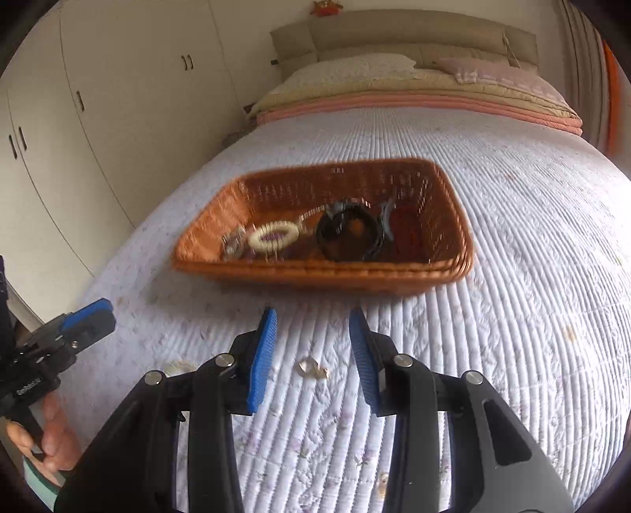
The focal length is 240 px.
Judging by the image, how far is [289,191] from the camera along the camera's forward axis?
0.33 metres

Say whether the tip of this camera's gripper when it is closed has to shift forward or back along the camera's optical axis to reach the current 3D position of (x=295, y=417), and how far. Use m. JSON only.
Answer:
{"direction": "forward", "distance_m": 0.023}

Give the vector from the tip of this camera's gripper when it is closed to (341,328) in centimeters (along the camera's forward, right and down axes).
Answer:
(7.2, 2.2, 2.5)

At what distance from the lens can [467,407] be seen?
55mm

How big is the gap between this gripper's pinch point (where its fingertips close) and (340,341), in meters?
0.07

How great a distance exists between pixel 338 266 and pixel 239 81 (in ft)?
6.93

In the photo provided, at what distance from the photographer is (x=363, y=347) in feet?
0.31

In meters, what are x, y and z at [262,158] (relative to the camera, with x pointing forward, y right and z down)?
(0.586, -0.133, -0.256)

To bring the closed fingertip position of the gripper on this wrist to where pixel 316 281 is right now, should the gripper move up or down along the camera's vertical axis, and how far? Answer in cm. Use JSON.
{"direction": "up", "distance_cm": 1.9}

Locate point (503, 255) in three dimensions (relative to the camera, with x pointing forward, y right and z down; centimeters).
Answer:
(21.1, 21.1, -0.1)

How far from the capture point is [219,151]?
160.5cm

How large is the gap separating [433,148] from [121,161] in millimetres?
1350

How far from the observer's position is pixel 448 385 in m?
0.07

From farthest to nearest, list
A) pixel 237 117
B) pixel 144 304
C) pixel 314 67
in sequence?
pixel 237 117
pixel 314 67
pixel 144 304

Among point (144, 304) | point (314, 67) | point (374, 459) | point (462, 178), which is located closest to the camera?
point (374, 459)

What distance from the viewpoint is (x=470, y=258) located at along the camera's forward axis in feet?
0.48

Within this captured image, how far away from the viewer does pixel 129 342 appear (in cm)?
23.0

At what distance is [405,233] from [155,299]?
0.33 m

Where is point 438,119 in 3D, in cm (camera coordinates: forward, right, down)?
(63.6, 41.1, -45.4)

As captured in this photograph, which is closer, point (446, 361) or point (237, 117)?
point (446, 361)

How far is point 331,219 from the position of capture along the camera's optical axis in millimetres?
221

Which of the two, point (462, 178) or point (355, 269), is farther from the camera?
point (462, 178)

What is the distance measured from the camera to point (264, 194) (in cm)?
33.8

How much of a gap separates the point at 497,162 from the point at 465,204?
220 mm

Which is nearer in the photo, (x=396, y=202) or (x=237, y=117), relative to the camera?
(x=396, y=202)

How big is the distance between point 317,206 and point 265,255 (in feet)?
0.37

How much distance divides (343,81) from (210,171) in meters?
0.72
